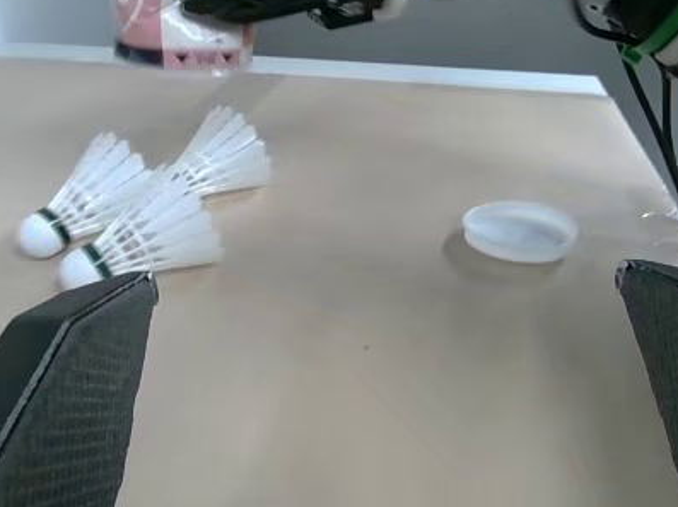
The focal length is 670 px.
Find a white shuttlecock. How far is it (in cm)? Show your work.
Location: (111, 174)
Endpoints: (37, 257), (129, 149)
Size in the image = sqrt((129 - 37)^2 + (257 - 149)^2) = 142 px
Real size ≈ 7.8 cm
Distance from the camera = focal length * real size / size in the image = 670 * 7.8 / 142 = 36.8 cm
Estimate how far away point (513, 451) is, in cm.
24.3
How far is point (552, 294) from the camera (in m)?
0.34
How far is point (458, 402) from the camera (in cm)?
26.7
